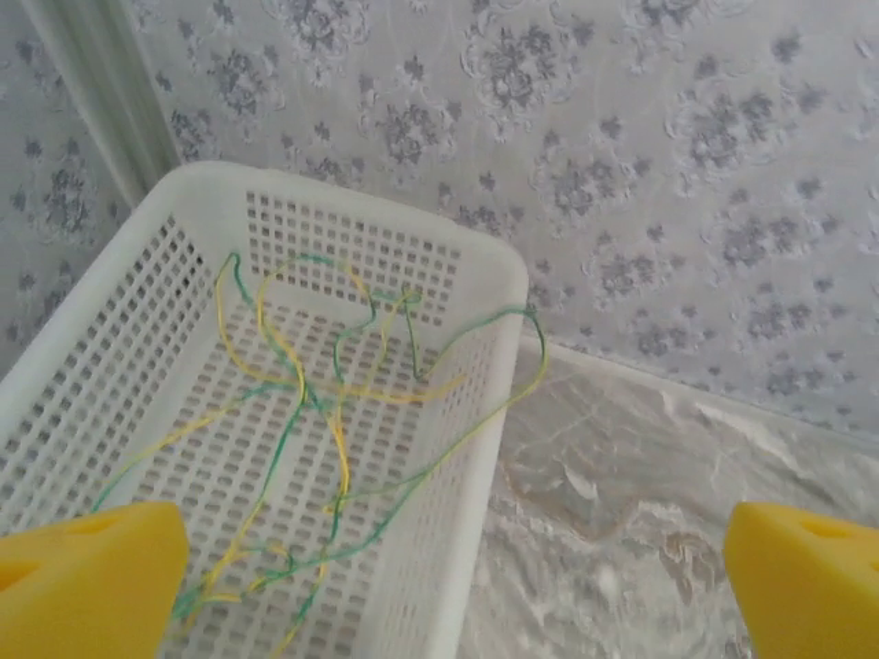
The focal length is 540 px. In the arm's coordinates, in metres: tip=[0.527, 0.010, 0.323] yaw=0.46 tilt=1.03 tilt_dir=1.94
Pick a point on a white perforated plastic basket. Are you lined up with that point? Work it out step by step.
White perforated plastic basket: pixel (129, 363)
Spot straight below the gripper: (384, 638)
Gap right in the image ≈ -0.188 m
Gap up in the image ≈ 0.163 m
Image right, in the arm's axes = (cos(yaw), sin(yaw)) = (cos(0.46), sin(0.46)) = (0.896, 0.444)
Image up, in the arm's axes = (-sin(yaw), cos(yaw)) = (-0.444, 0.896)
Move = gap right × image right + gap up × image up = -0.188 × (0.896, 0.444) + 0.163 × (-0.444, 0.896) = (-0.241, 0.063) m
New position = tip + move = (0.527, 0.010) + (-0.241, 0.063) = (0.286, 0.073) m
Distance to move = √((-0.241)² + 0.063²) = 0.249 m
Lined up (within 0.02 m)? 0.249 ≥ 0.02, so no
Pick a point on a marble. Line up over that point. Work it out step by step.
Marble: pixel (626, 466)
Spot straight below the gripper: (384, 638)
Gap right in the image ≈ 0.184 m
Gap up in the image ≈ 0.121 m
Image right, in the arm's axes = (cos(yaw), sin(yaw)) = (cos(0.46), sin(0.46)) = (0.896, 0.444)
Image up, in the arm's axes = (-sin(yaw), cos(yaw)) = (-0.444, 0.896)
Move = gap right × image right + gap up × image up = 0.184 × (0.896, 0.444) + 0.121 × (-0.444, 0.896) = (0.111, 0.190) m
New position = tip + move = (0.527, 0.010) + (0.111, 0.190) = (0.638, 0.200) m
Distance to move = √(0.111² + 0.190²) = 0.220 m
Lined up already (within 0.02 m)? 0.220 ≥ 0.02, so no
